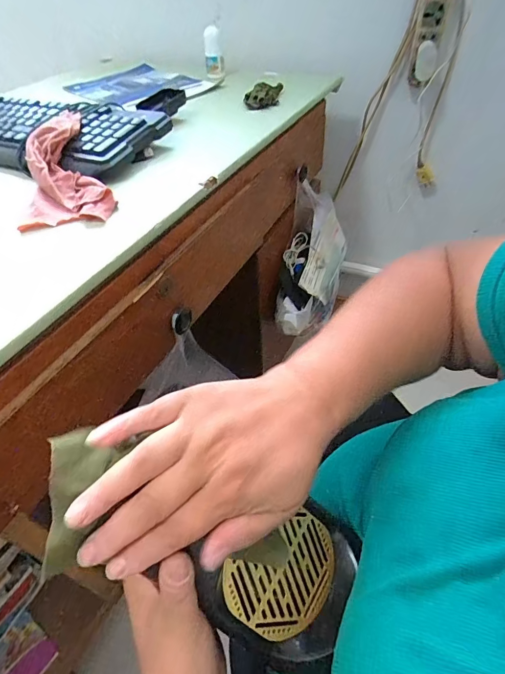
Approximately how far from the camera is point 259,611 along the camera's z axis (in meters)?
0.266

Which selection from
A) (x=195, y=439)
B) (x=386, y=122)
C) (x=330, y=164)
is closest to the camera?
(x=195, y=439)

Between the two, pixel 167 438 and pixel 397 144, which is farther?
pixel 397 144

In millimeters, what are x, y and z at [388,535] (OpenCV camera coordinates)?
(96, 139, 270)

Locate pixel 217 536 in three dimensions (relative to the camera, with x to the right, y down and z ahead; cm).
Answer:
(-2.0, 11.2, 21.7)

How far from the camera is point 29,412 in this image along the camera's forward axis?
355mm

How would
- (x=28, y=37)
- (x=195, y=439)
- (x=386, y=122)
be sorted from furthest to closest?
(x=28, y=37) → (x=386, y=122) → (x=195, y=439)

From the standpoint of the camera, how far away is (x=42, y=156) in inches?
18.65

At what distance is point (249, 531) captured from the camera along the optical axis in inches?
8.70

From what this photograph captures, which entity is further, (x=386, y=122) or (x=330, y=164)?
(x=330, y=164)

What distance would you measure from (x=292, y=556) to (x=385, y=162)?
939 millimetres

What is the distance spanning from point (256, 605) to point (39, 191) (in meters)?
0.477

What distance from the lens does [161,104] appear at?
0.636 meters

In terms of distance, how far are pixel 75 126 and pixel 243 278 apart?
404 mm

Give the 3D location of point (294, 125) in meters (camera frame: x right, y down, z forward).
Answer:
(0.073, -0.369, 0.672)

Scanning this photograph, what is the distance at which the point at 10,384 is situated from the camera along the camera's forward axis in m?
0.328

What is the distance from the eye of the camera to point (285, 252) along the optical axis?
31.76 inches

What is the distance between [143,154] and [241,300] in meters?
0.394

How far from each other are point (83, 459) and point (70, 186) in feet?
1.190

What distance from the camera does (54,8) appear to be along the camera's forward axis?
121.1 cm

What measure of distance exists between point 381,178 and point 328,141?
169 mm

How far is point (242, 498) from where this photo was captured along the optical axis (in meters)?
0.215

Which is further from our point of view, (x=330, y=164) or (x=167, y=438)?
(x=330, y=164)
